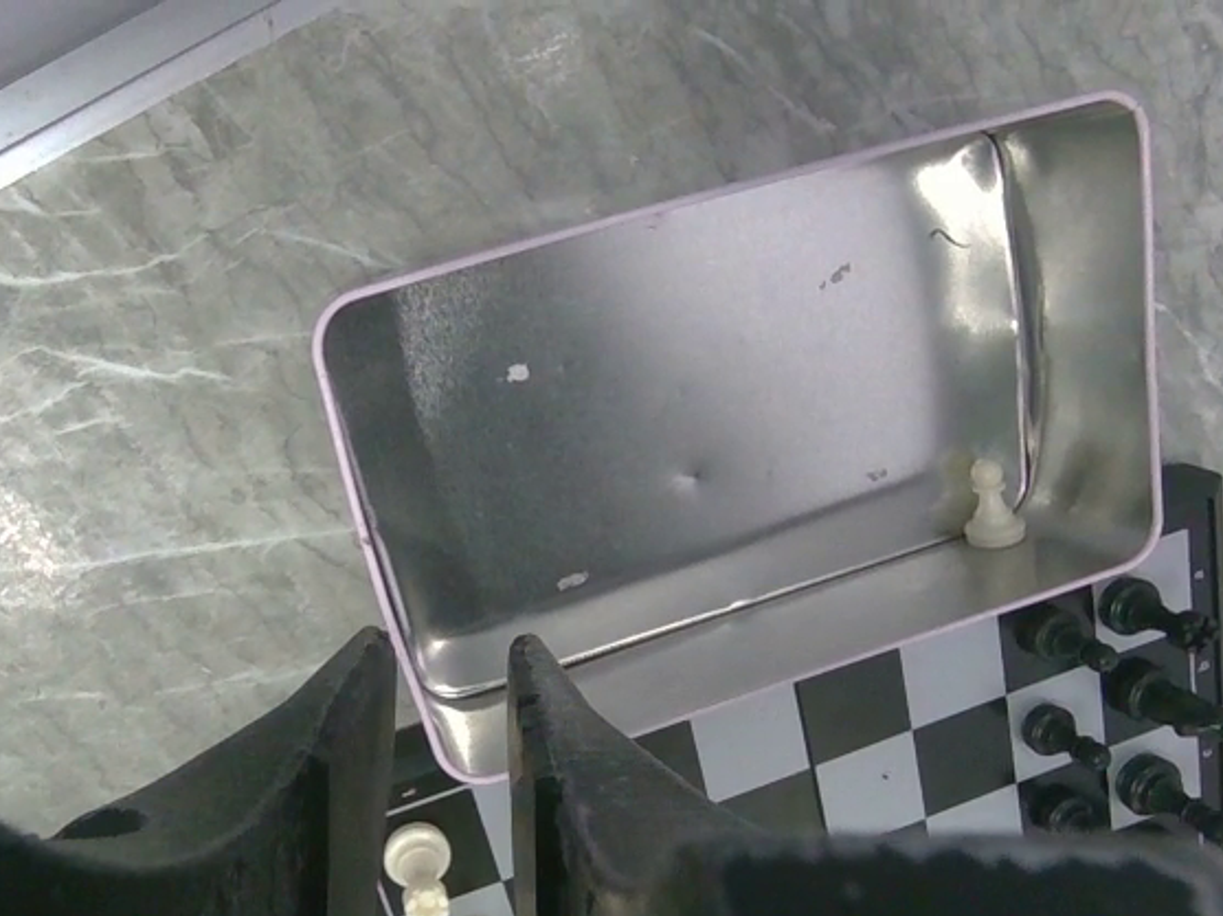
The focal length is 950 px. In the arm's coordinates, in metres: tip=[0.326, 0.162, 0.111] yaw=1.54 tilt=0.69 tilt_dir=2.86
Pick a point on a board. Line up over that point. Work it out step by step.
Board: pixel (877, 747)
Spot straight below the gripper: (387, 514)
Offset right in the image ≈ 0.140 m
Offset up in the image ≈ -0.072 m
Image right, in the arm's axes = (cos(yaw), sin(yaw)) = (cos(1.54), sin(1.54)) = (0.031, 1.000)
Image up, in the arm's axes = (-sin(yaw), cos(yaw)) = (-1.000, 0.031)
Move = offset right · image right + offset up · image up = 0.140 · (0.031, 1.000) + (-0.072) · (-1.000, 0.031) = (0.076, 0.138) m
Goal = tip + move = (0.326, 0.162) + (0.076, 0.138) = (0.402, 0.300) m
Length of the move = √(0.076² + 0.138²) = 0.158 m
Lined up to begin with (within 0.02 m)? 0.158 ≥ 0.02, so no
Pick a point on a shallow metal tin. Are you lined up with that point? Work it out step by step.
Shallow metal tin: pixel (668, 407)
Spot straight below the gripper: (387, 514)
Offset right in the image ≈ 0.075 m
Offset up in the image ≈ 0.027 m
Image right, in the arm's axes = (cos(yaw), sin(yaw)) = (cos(1.54), sin(1.54)) = (0.031, 1.000)
Image up, in the arm's axes = (-sin(yaw), cos(yaw)) = (-1.000, 0.031)
Move = offset right · image right + offset up · image up = 0.075 · (0.031, 1.000) + 0.027 · (-1.000, 0.031) = (-0.025, 0.076) m
Goal = tip + move = (0.326, 0.162) + (-0.025, 0.076) = (0.301, 0.238) m
Length of the move = √((-0.025)² + 0.076²) = 0.080 m
Lined up (within 0.02 m)? 0.080 ≥ 0.02, so no
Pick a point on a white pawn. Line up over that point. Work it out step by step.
White pawn: pixel (993, 528)
Spot straight below the gripper: (387, 514)
Offset right in the image ≈ 0.171 m
Offset up in the image ≈ -0.007 m
Image right, in the arm's axes = (cos(yaw), sin(yaw)) = (cos(1.54), sin(1.54)) = (0.031, 1.000)
Image up, in the arm's axes = (-sin(yaw), cos(yaw)) = (-1.000, 0.031)
Move = offset right · image right + offset up · image up = 0.171 · (0.031, 1.000) + (-0.007) · (-1.000, 0.031) = (0.012, 0.171) m
Goal = tip + move = (0.326, 0.162) + (0.012, 0.171) = (0.338, 0.333) m
Length of the move = √(0.012² + 0.171²) = 0.171 m
Lined up to begin with (within 0.02 m)? 0.171 ≥ 0.02, so no
